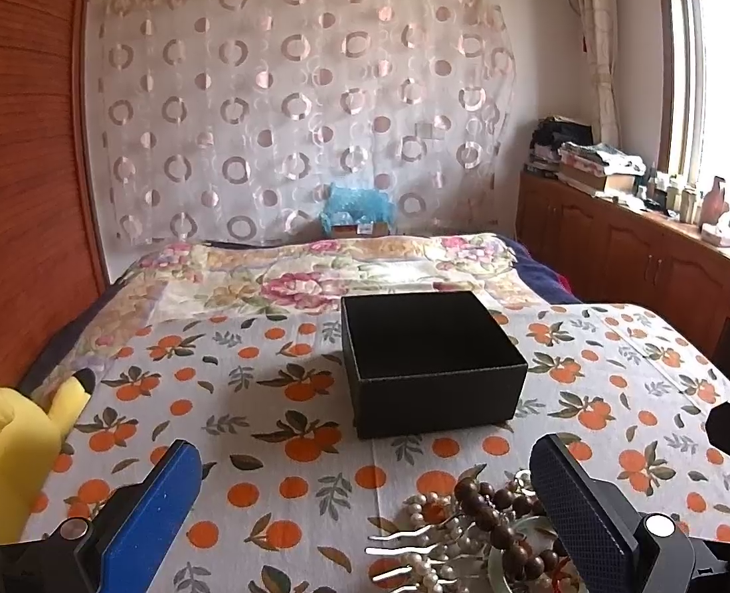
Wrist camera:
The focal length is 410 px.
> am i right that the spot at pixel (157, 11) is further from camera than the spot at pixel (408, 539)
Yes.
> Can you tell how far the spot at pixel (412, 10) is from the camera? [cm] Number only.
175.7
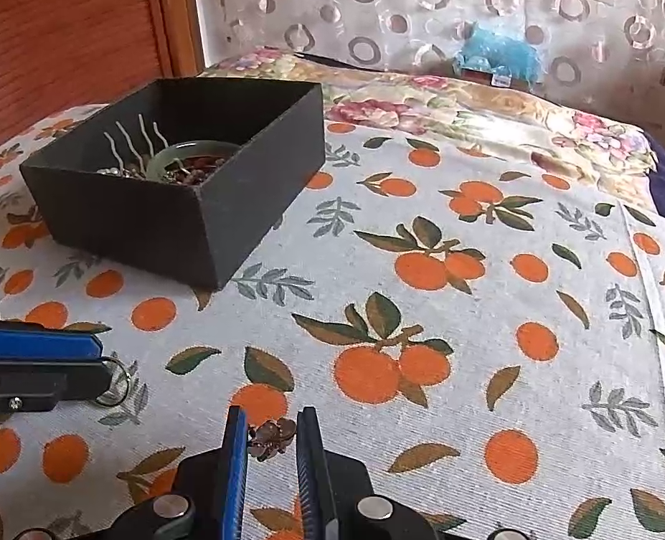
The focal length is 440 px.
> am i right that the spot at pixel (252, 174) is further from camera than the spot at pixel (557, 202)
No.
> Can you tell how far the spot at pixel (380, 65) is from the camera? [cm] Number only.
194.4
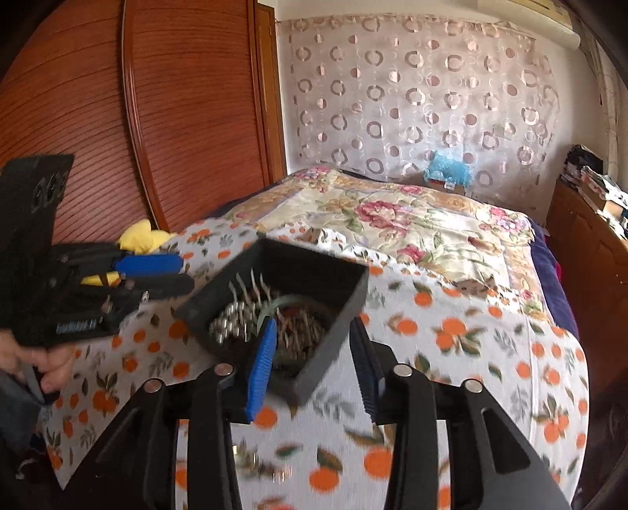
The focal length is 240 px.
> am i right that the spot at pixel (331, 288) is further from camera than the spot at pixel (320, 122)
No.
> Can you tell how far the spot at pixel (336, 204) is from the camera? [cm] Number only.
111.3
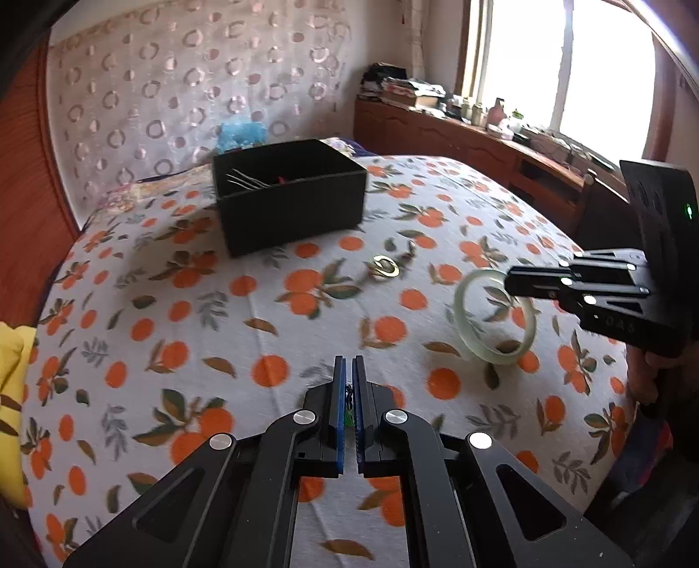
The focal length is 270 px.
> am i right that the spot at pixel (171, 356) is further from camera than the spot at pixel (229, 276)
No.
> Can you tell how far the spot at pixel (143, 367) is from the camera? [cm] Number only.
13.3
